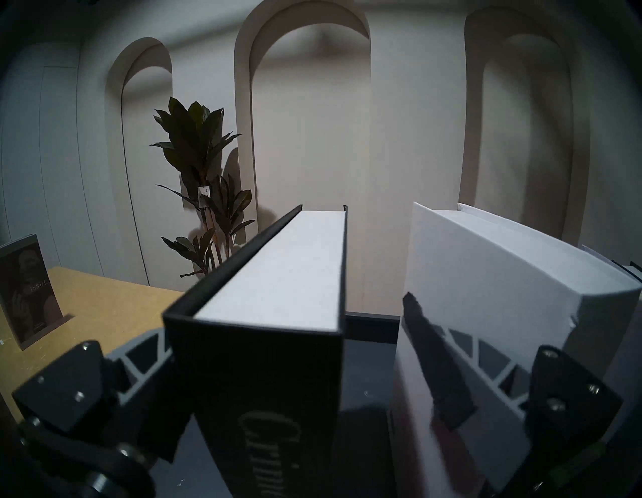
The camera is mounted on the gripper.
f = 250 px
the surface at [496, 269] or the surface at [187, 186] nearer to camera surface at [496, 269]
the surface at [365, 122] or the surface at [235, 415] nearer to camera surface at [235, 415]
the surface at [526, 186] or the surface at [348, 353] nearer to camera surface at [348, 353]
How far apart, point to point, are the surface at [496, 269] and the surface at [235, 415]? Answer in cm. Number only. 11
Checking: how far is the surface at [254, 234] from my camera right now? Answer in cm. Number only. 174
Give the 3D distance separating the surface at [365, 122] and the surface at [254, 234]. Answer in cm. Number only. 104
